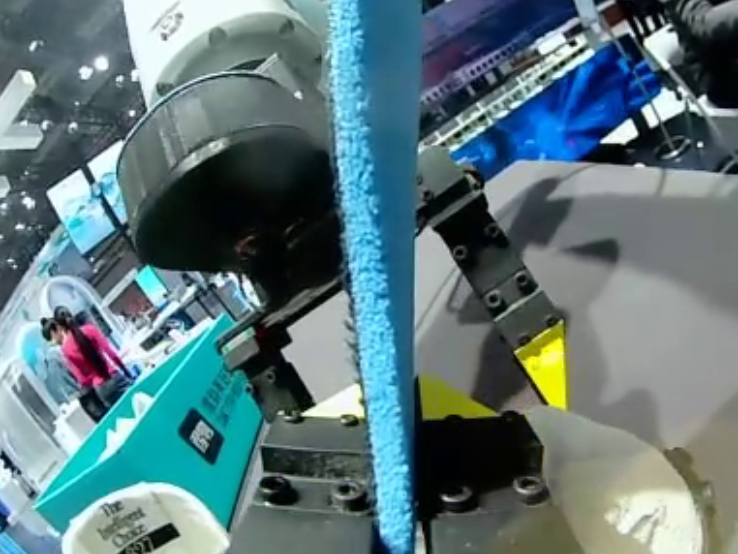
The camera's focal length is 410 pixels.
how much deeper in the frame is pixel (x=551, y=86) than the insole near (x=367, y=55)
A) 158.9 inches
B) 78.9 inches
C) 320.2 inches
B)

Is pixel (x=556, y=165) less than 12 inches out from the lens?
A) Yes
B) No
B)

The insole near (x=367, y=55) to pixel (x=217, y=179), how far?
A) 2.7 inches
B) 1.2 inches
A)

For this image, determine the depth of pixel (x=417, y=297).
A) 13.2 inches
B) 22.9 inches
B)

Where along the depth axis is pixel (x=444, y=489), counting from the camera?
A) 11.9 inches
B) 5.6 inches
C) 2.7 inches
C)

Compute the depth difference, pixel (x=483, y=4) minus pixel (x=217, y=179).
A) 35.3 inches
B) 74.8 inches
B)

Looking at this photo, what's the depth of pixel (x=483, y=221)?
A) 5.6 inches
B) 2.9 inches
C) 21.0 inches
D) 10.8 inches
A)

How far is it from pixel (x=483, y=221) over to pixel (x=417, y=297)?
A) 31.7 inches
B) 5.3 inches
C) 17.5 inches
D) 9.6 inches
C)

